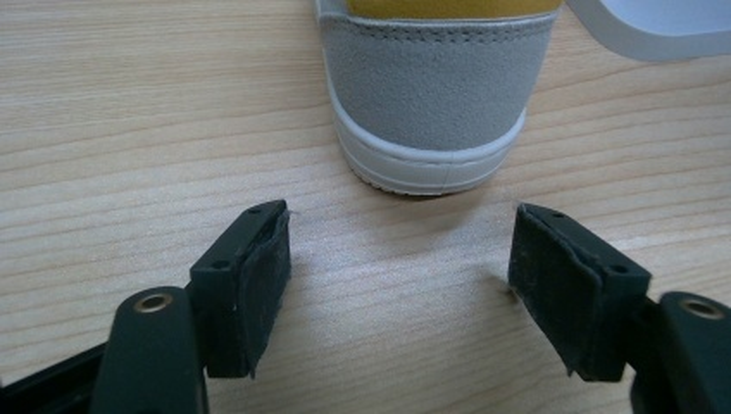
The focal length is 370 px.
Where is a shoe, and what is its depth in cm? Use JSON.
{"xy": [435, 61], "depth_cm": 8.1}
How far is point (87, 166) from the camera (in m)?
0.122
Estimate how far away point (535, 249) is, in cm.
8.2
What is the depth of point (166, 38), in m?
0.155
